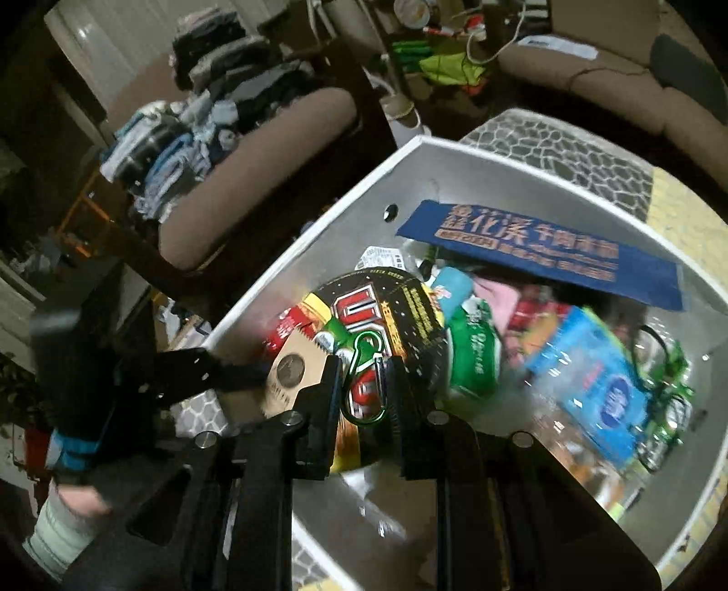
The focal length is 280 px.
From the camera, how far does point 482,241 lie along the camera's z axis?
0.210m

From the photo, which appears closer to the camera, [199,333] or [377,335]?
[377,335]

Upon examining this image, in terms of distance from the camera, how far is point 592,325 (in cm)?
15.2

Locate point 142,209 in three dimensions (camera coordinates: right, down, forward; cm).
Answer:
(-63.9, -24.4, 61.2)

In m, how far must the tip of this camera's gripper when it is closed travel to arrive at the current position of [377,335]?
0.058

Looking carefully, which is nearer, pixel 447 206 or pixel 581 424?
pixel 581 424

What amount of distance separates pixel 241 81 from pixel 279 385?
874mm

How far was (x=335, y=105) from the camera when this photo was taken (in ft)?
2.236

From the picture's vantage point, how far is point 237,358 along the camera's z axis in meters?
0.241

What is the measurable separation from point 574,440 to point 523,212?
7.70 inches

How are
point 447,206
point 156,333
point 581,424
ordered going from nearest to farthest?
point 581,424 → point 447,206 → point 156,333

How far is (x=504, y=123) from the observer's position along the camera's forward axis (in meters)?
0.372

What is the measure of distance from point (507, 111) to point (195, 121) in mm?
864

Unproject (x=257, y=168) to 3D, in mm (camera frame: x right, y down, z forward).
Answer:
(-270, -328, 651)

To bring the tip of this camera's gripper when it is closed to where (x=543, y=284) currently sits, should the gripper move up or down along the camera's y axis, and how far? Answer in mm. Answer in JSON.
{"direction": "up", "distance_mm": 43}

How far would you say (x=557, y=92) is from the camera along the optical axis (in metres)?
0.553

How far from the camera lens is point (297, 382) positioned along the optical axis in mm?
195

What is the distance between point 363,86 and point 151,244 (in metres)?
0.779

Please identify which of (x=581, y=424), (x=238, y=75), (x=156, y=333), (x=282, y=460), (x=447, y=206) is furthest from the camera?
(x=156, y=333)

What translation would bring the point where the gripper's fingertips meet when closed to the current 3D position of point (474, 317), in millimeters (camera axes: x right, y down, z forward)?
(94, -17, 89)

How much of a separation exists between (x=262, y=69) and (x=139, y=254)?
658mm

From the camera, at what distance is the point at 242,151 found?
65.5cm

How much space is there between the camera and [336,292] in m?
0.236

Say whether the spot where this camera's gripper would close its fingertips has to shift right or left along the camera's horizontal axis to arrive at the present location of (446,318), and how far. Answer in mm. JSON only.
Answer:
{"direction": "right", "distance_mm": 72}

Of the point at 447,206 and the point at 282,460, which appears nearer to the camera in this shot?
the point at 282,460

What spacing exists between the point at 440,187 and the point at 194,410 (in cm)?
42.6

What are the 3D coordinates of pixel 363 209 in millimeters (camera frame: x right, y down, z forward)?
(3, -78, 254)
